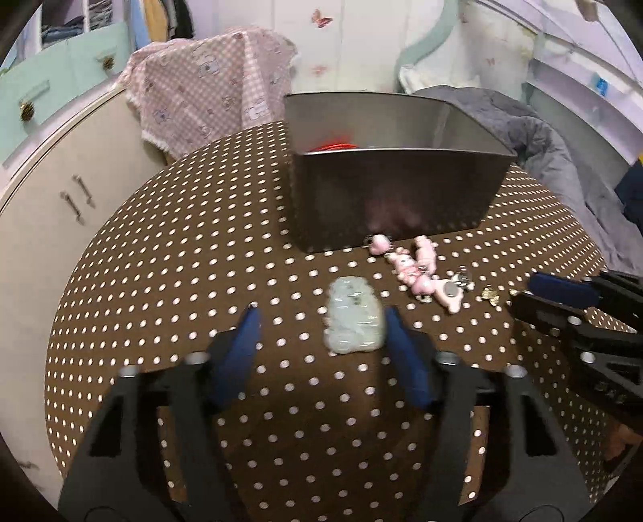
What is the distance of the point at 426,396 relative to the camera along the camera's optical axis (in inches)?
2.38

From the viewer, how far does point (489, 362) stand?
0.338ft

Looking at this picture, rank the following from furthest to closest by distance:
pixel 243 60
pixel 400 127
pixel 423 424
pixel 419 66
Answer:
pixel 419 66, pixel 243 60, pixel 400 127, pixel 423 424

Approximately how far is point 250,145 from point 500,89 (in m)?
2.029

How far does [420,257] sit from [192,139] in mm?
944

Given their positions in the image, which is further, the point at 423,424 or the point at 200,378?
the point at 423,424

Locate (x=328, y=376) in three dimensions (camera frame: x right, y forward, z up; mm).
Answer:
(3, 103, -58)

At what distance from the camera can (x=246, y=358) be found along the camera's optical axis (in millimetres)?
90

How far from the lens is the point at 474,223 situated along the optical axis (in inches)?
6.29

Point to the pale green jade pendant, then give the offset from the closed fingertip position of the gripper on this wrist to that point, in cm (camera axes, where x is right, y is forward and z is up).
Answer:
(355, 319), offset (1.6, -1.5, 0.1)

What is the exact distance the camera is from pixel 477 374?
6.3 centimetres

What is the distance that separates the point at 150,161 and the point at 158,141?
0.088m

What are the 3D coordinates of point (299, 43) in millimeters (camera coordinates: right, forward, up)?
(-131, 1066, 1190)

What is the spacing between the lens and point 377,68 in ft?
3.997

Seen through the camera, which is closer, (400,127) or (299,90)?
(400,127)

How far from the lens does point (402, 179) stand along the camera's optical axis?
0.115 m

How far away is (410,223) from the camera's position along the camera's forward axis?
0.471 ft

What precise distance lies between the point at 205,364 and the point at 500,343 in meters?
0.149
